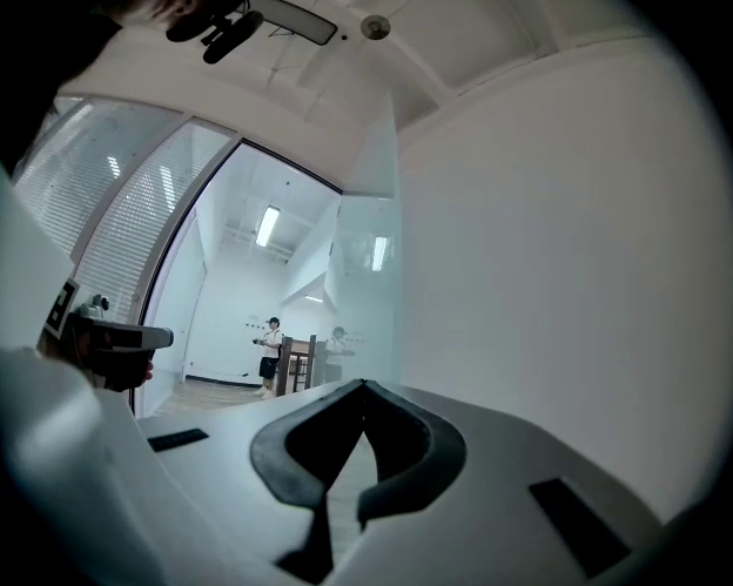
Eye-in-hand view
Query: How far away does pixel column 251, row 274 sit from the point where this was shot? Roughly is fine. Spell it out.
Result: Three hundred eighty-four centimetres
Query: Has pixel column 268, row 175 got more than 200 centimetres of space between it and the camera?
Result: Yes
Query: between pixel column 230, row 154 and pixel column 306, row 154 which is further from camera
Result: Pixel column 306, row 154
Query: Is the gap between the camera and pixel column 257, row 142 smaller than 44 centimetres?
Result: No
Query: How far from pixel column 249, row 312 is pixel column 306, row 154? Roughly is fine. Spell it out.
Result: Three hundred seventy-two centimetres
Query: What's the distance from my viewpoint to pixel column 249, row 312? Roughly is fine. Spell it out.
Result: Three hundred sixty-five centimetres
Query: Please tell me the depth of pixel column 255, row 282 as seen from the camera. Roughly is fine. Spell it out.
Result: Three hundred eighty-seven centimetres
